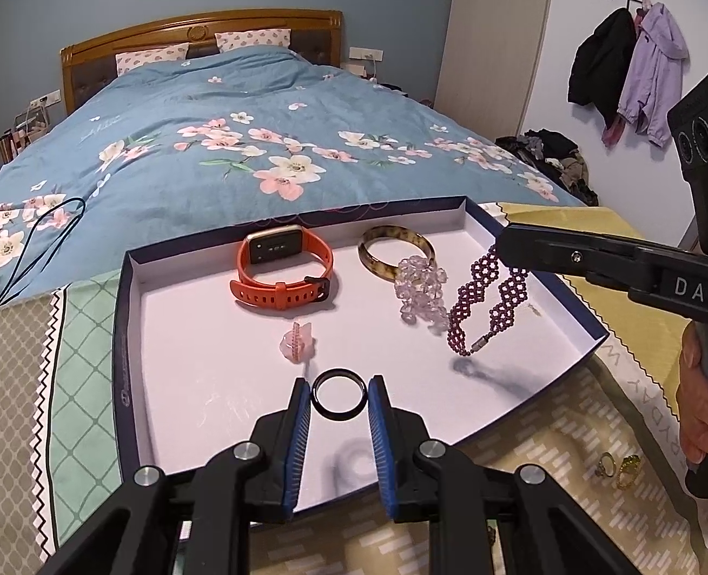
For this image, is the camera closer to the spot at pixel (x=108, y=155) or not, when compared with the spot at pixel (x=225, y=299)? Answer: Nope.
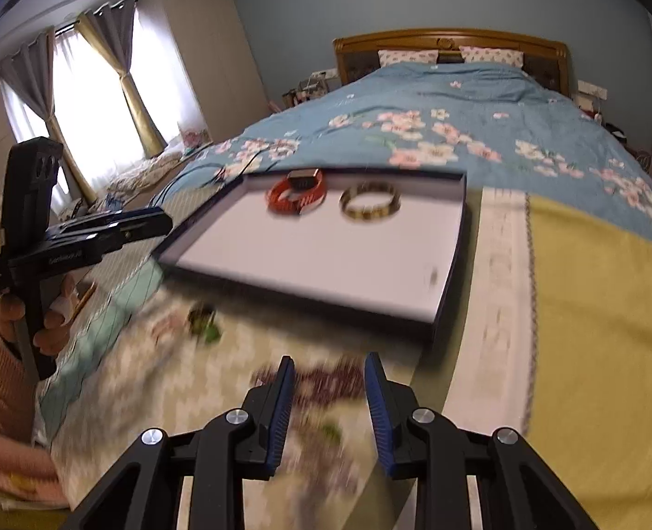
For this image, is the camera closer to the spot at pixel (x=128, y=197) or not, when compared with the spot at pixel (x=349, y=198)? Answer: Nope.
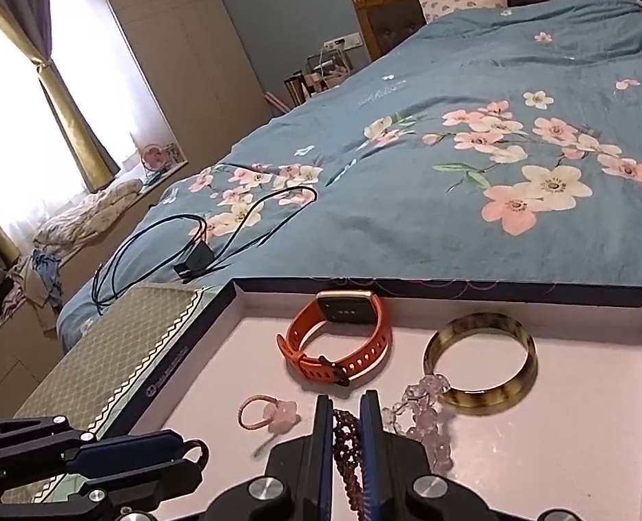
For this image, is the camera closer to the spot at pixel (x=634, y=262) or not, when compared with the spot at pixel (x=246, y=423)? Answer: Nope.
